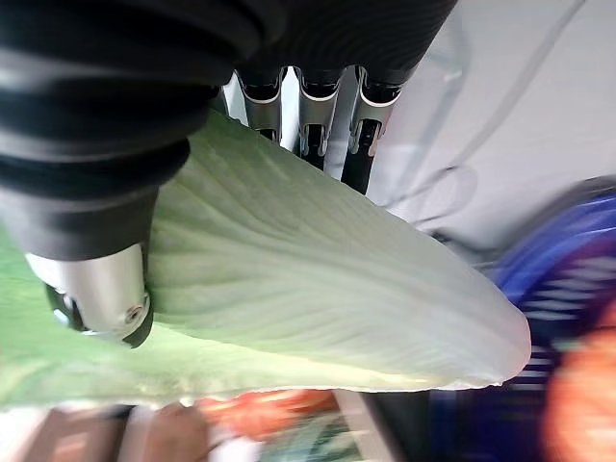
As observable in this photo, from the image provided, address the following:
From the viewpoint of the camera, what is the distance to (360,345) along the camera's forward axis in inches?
5.58

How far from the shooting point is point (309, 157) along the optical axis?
0.489 feet

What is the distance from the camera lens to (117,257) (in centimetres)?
7.4

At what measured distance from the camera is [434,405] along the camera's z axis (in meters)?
0.429

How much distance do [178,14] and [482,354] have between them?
22.8 centimetres

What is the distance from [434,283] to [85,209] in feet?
0.538

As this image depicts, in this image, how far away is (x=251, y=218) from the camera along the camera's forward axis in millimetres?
107

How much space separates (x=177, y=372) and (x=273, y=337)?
1.57 inches

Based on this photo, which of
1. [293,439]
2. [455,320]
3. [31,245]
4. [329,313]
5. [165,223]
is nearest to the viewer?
[31,245]

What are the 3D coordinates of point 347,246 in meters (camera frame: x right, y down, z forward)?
(0.023, 0.001, 0.126)

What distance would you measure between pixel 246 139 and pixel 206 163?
1.9 cm

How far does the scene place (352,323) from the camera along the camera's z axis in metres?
0.135

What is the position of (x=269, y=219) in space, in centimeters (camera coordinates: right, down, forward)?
(-0.9, -0.9, 10.9)

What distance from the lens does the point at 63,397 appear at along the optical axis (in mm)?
134

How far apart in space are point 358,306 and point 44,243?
0.110 metres

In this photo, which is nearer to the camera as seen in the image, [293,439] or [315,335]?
[315,335]

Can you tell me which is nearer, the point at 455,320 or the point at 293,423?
the point at 455,320

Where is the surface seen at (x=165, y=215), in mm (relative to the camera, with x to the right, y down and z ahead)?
(-40, -9, 96)

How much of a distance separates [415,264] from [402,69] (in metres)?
0.101

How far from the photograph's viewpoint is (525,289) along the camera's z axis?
380 mm

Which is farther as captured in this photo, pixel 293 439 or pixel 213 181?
pixel 293 439

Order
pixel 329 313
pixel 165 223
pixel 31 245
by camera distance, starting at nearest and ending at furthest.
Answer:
pixel 31 245
pixel 165 223
pixel 329 313

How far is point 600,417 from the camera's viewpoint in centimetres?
31.5
